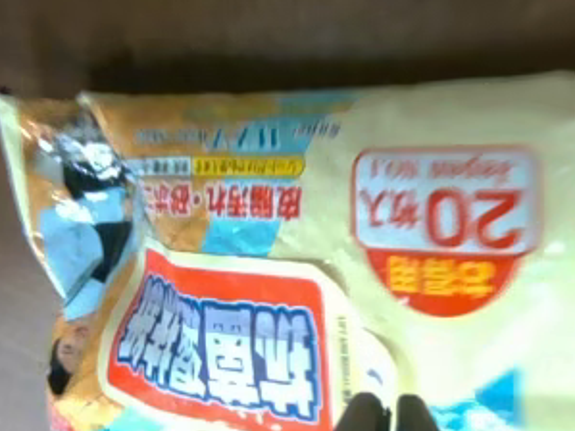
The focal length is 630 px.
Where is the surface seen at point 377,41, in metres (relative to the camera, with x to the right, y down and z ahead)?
(0.023, -0.044, 0.156)

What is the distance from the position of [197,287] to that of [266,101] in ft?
0.163

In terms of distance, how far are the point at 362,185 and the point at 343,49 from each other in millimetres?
50

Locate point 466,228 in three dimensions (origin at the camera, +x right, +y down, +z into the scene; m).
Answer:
(0.035, 0.002, 0.117)

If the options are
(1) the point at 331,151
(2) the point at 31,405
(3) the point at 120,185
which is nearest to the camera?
(1) the point at 331,151

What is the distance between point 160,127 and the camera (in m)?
0.171

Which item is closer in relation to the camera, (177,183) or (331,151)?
(331,151)

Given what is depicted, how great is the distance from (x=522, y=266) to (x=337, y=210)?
0.041 metres

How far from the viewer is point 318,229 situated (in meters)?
0.137

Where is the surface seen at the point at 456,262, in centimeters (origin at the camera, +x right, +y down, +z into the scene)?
(3.3, 0.9, 11.9)

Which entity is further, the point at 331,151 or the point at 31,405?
the point at 31,405

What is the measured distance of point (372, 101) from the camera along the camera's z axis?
13.4cm

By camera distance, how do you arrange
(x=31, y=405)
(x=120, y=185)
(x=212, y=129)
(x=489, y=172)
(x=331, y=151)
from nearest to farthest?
(x=489, y=172)
(x=331, y=151)
(x=212, y=129)
(x=120, y=185)
(x=31, y=405)

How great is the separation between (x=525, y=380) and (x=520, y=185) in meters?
0.039

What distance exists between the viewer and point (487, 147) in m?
0.114

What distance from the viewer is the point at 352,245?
0.132 m

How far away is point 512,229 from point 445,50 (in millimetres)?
53

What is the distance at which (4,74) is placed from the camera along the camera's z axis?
264 millimetres

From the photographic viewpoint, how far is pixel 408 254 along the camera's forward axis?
12.5 centimetres

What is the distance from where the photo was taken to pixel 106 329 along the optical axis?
0.612 ft

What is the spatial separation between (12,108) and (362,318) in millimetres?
130

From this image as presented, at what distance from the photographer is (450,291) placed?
121 mm

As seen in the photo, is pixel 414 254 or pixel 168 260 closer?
pixel 414 254
